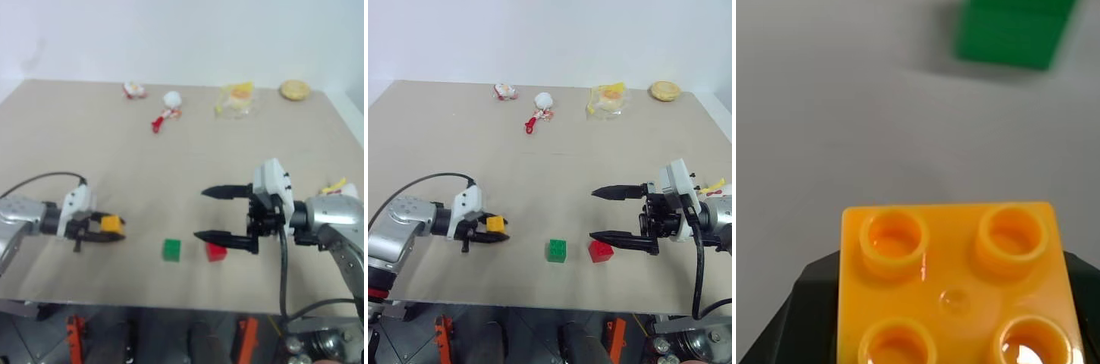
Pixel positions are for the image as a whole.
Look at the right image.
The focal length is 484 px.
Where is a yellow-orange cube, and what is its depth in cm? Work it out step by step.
Pixel: (956, 322)
Opposite edges: (838, 330), (1078, 326)
Apparent span = sqrt((1078 - 838)**2 + (330 - 326)**2) = 240 px
Physical span ~ 3.4 cm
Distance = focal length * physical span / apparent span = 484 * 3.4 / 240 = 6.9 cm
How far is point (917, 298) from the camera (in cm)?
6.9
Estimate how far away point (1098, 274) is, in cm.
8.1
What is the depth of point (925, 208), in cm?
7.5
